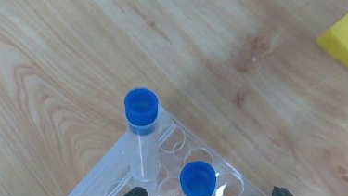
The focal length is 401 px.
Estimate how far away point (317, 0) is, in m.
0.247
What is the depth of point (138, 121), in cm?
15.2
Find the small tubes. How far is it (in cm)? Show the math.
Pixel: (198, 181)
Opposite edges: (184, 195), (214, 195)
Apparent size = 214 − 184 = 30 px
True size ≈ 1.0 cm
Distance from the camera = focal length × true size ÷ apparent size = 401 × 1.0 ÷ 30 = 13.4 cm
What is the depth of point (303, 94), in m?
0.233
